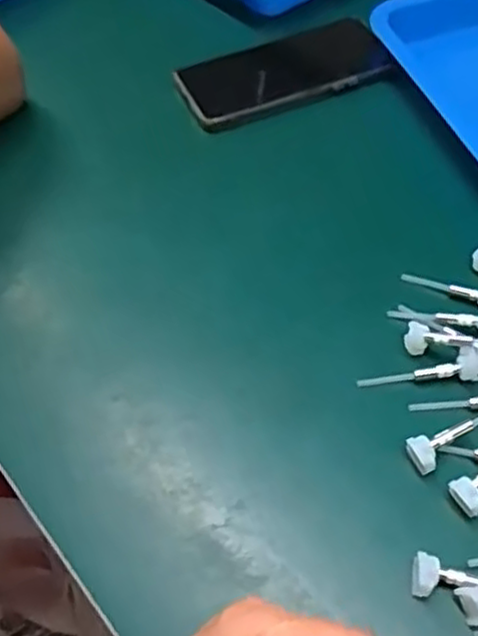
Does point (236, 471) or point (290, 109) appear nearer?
point (236, 471)

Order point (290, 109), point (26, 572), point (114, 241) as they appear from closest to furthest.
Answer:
point (114, 241) → point (290, 109) → point (26, 572)

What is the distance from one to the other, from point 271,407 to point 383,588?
4.41 inches

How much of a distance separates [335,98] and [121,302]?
245 mm

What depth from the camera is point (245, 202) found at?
19.70 inches

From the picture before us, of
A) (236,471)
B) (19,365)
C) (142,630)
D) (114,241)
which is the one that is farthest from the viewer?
(114,241)

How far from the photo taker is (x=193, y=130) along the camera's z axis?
555mm

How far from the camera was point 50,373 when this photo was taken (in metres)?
0.43

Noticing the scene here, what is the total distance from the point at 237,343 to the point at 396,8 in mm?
332

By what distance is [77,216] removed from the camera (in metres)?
0.52

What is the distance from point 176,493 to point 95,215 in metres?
0.23

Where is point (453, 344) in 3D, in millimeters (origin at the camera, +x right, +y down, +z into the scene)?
(120, 16, 401)

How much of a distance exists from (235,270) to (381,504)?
0.17 meters

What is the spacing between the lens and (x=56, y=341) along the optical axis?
1.469 feet

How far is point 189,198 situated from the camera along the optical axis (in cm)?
50.5

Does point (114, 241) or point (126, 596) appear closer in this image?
point (126, 596)

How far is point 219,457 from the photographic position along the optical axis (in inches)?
14.98

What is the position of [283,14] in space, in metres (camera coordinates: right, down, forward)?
(0.040, -0.263, 0.646)

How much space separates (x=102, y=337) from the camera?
444 mm

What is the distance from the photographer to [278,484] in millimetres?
370

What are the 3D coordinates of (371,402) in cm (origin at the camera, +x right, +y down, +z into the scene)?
(7.3, 4.7, 39.5)

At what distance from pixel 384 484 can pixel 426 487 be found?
0.02 m
